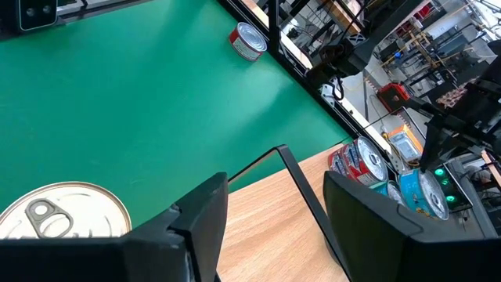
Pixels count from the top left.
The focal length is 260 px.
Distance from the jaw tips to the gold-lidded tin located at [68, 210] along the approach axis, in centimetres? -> 6.6
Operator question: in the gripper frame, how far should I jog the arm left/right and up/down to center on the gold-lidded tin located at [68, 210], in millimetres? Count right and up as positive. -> [-147, -60]
